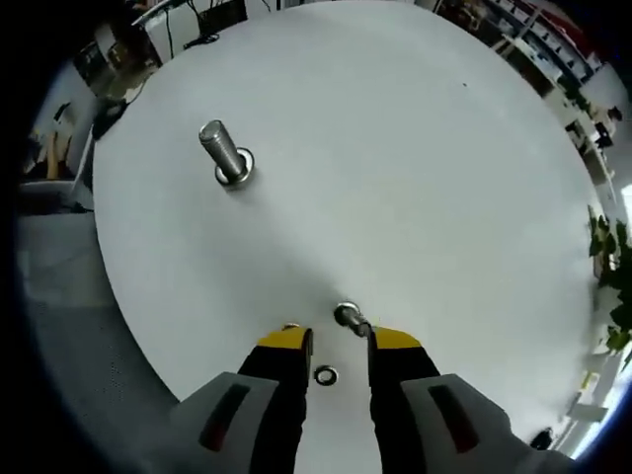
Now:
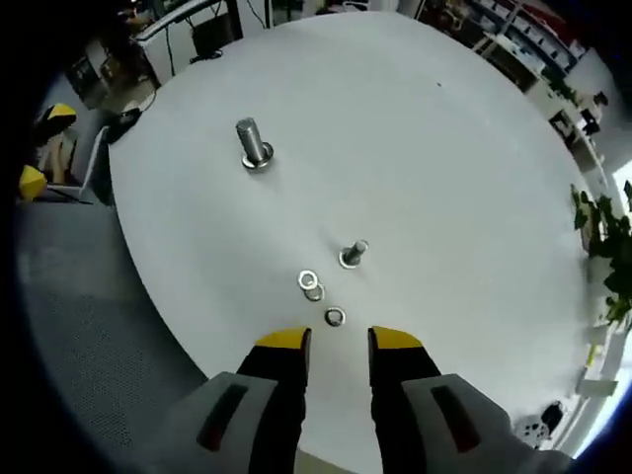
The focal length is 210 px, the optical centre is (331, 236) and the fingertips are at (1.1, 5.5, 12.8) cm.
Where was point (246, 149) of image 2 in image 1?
[217, 161]
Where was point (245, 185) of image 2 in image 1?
[222, 202]
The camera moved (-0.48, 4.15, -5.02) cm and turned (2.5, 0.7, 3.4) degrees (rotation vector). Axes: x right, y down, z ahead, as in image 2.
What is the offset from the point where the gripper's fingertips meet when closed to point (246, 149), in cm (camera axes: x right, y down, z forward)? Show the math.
Same point in image 1: (217, 161)
Lens distortion: too large to triangulate
Estimated depth ≈ 18.3 cm
Right of the camera ≈ -8.5 cm
Down from the camera ≈ -8.6 cm
From the fingertips = (right, down, depth) - fingertips = (-8.5, -8.6, 18.3) - (1.1, 5.5, 12.8) = (-9.6, -14.1, 5.5) cm
Between the fingers? no
